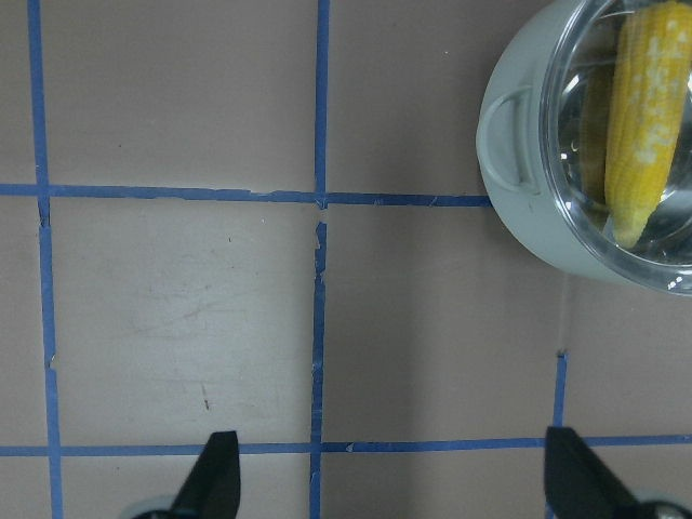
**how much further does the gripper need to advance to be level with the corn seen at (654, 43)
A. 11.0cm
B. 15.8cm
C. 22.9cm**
C.

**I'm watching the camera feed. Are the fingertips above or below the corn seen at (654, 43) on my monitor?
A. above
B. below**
B.

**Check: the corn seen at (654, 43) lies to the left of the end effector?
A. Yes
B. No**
B.

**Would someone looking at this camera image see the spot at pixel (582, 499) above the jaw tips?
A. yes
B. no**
B.

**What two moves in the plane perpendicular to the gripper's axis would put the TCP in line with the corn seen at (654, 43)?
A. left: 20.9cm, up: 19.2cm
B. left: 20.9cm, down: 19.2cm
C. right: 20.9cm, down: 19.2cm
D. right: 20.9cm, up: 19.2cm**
D.

